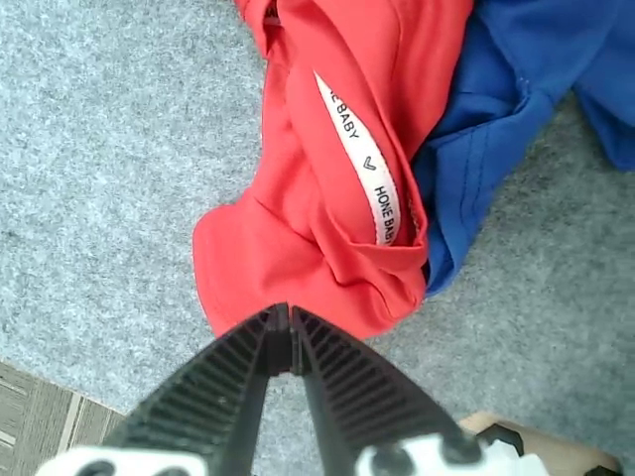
The surface at column 168, row 360 closer than 40 cm to the lens? Reply YES or NO. Answer: YES
What's the camera-distance offset of the surface at column 126, row 29 beyond the surface at column 467, row 140? Answer: 5.7 cm
Given the surface at column 207, row 427 and the surface at column 102, row 208, return the one closer to the camera. Answer: the surface at column 207, row 427
Based on this photo, what's the distance between the surface at column 27, row 44 and the surface at column 126, row 29? Answer: 5.6 cm
Say how far the surface at column 102, row 208 is from the surface at column 467, row 140. Answer: 18.6 cm
what is distance of the surface at column 27, row 44 to the camera Answer: 22.9 cm
Let me know the depth of the surface at column 22, row 231. Answer: 24.9 cm
